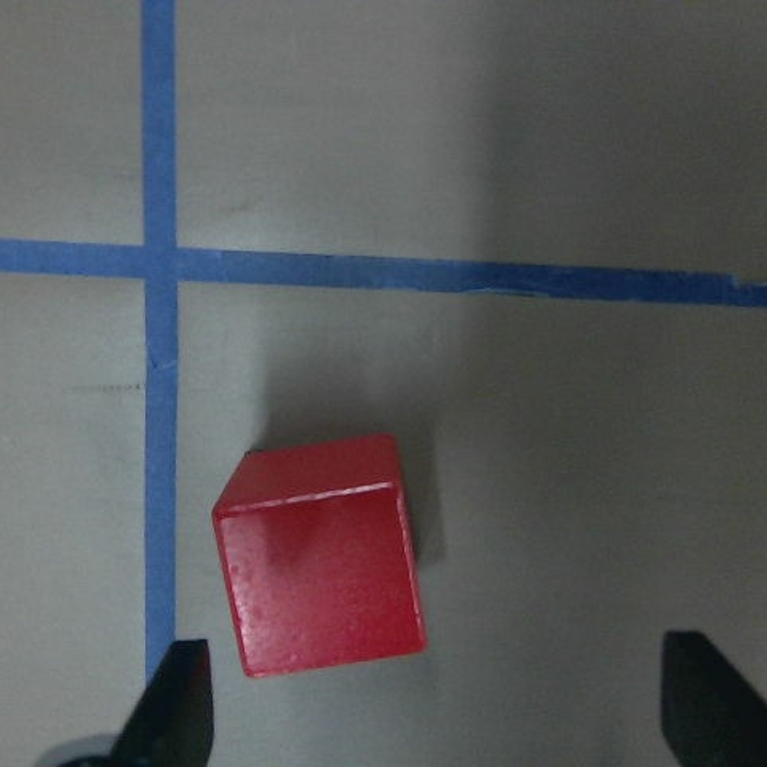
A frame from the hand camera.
[request] Tell the distance of the fingers tips to the red block at pixel (310, 520).
[reply] Around 0.046 m to the red block at pixel (310, 520).
